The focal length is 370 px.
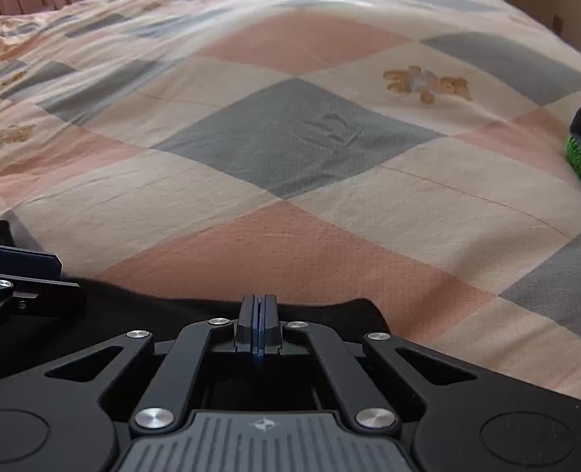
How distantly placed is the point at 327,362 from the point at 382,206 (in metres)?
0.148

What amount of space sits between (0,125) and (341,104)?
440 mm

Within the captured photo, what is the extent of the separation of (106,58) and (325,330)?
0.586 meters

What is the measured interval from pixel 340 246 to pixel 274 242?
0.116ft

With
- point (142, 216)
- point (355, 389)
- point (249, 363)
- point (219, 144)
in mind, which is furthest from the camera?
point (219, 144)

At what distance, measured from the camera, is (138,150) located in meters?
0.282

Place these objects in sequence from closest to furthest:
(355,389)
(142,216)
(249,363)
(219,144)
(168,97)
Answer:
1. (355,389)
2. (249,363)
3. (142,216)
4. (219,144)
5. (168,97)

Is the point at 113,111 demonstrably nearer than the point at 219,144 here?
No

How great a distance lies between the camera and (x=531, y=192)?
208 mm

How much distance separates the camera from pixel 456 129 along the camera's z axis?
0.258 m

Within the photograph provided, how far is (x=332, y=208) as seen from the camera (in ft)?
0.705

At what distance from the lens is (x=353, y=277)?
185 mm

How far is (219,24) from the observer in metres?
0.398

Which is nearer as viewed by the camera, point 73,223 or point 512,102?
point 73,223

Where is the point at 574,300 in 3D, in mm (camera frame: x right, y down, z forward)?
(153, 35, 155)

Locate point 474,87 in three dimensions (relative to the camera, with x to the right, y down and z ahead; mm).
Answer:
(167, -131, 289)

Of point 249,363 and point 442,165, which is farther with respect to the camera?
point 442,165

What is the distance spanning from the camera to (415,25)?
0.344 metres

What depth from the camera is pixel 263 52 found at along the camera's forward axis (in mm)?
335

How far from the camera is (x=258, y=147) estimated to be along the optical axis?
10.19 inches

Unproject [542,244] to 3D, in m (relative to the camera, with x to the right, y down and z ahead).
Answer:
(0.146, 0.006, 0.181)

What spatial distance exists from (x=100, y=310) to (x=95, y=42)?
0.626m

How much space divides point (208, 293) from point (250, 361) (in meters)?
0.089
